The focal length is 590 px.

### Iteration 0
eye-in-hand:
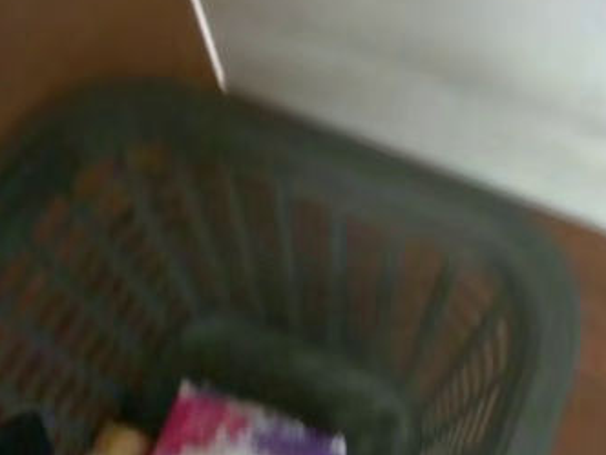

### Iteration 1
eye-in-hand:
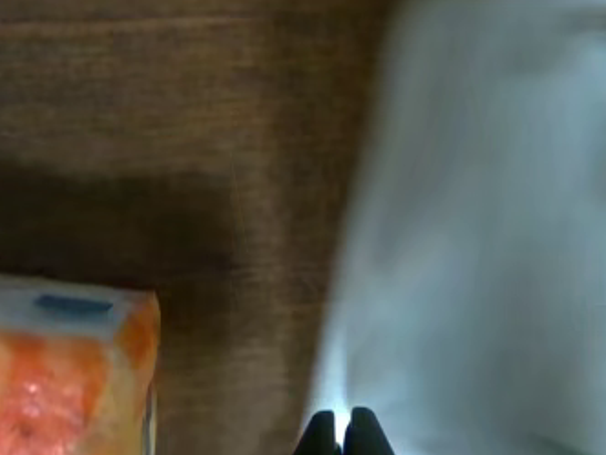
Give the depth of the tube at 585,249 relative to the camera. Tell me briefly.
The tube at 585,249 sits 0.114 m from the camera.
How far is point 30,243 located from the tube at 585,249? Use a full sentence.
The distance from point 30,243 to the tube at 585,249 is 0.106 m.
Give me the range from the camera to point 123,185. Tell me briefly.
The camera is separated from point 123,185 by 0.109 m.
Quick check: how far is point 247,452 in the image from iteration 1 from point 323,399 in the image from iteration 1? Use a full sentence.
distance from point 247,452 in the image from iteration 1 to point 323,399 in the image from iteration 1 is roughly 0.019 m
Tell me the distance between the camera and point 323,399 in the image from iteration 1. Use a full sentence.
The picture puts point 323,399 in the image from iteration 1 at a depth of 0.120 m.
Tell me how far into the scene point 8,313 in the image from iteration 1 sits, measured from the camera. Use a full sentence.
From the lens, point 8,313 in the image from iteration 1 is about 0.094 m away.
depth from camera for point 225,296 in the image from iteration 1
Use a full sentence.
The camera sees point 225,296 in the image from iteration 1 at a depth of 0.114 m.
